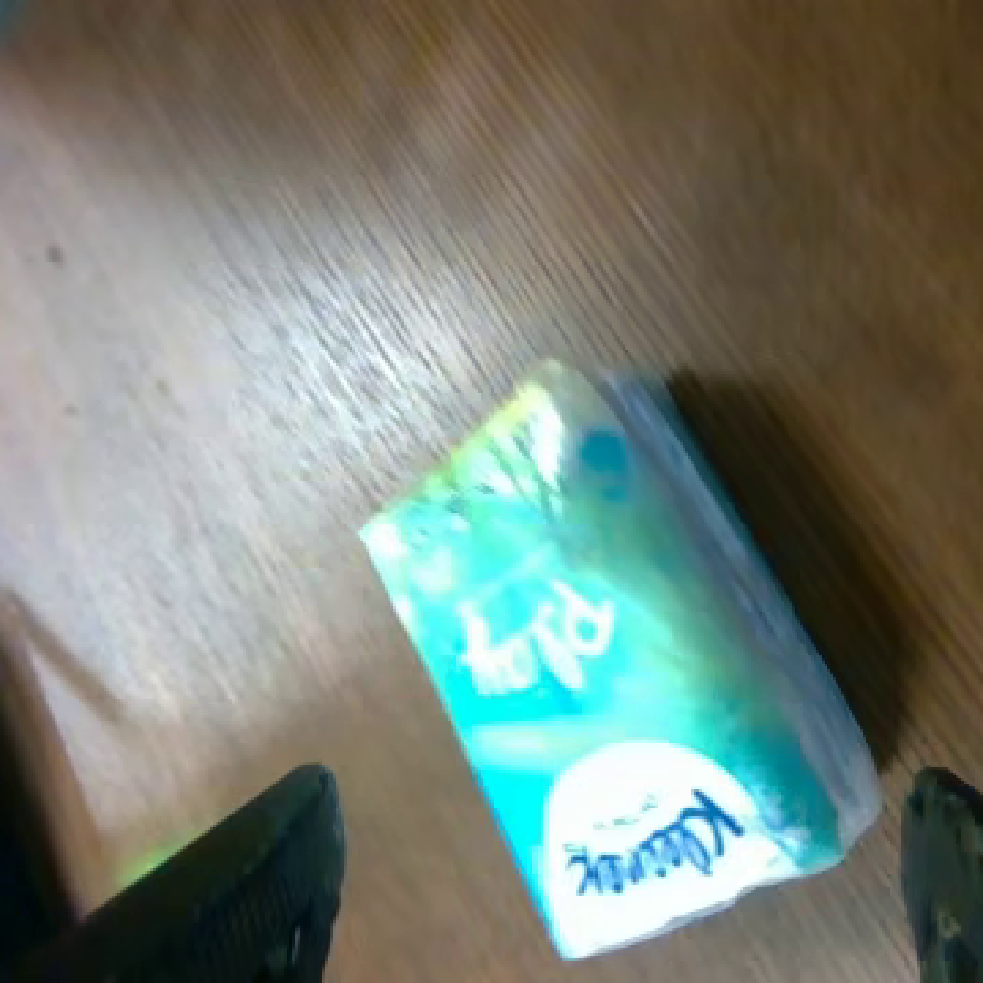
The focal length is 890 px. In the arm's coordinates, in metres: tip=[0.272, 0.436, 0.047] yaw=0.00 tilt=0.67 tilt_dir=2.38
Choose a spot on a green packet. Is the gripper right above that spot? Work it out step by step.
Green packet: at (664, 746)
Going straight down, the gripper lands at: (706, 758)
Error right in the image ≈ -0.006 m
Error up in the image ≈ 0.001 m
Image right, in the arm's axes = (cos(yaw), sin(yaw)) = (cos(0.00), sin(0.00)) = (1.000, 0.000)
Image up, in the arm's axes = (-sin(yaw), cos(yaw)) = (0.000, 1.000)
Move = error right × image right + error up × image up = -0.006 × (1.000, 0.000) + 0.001 × (0.000, 1.000) = (-0.006, 0.001) m
New position = tip + move = (0.272, 0.436) + (-0.006, 0.001) = (0.266, 0.437) m
Length of the move = √((-0.006)² + 0.001²) = 0.006 m
Lined up (within 0.02 m)? 0.006 < 0.02, so yes
